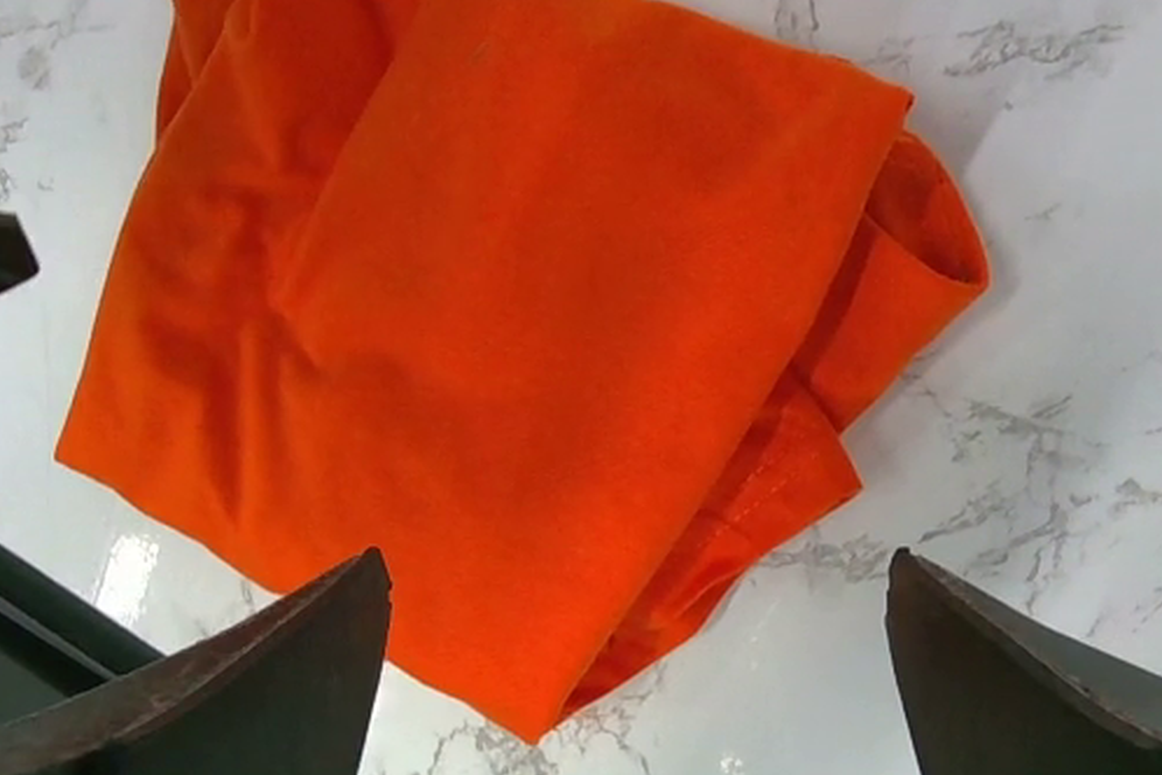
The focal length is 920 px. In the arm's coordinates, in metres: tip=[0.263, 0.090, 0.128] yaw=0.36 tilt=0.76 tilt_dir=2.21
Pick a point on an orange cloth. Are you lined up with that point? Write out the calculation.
Orange cloth: at (519, 276)
Spot straight below the gripper: (724, 486)
Gap right in the picture ≈ -0.050 m
Gap up in the picture ≈ 0.053 m
Picture right, in the arm's axes = (cos(yaw), sin(yaw)) = (cos(0.36), sin(0.36)) = (0.936, 0.352)
Picture up, in the arm's axes = (-sin(yaw), cos(yaw)) = (-0.352, 0.936)
Move = gap right * picture right + gap up * picture up = -0.050 * (0.936, 0.352) + 0.053 * (-0.352, 0.936) = (-0.065, 0.032) m
New position = tip + move = (0.263, 0.090) + (-0.065, 0.032) = (0.198, 0.122) m
Distance to move = sqrt((-0.065)^2 + 0.032^2) = 0.072 m
Lined up (within 0.02 m)? 0.072 >= 0.02, so no
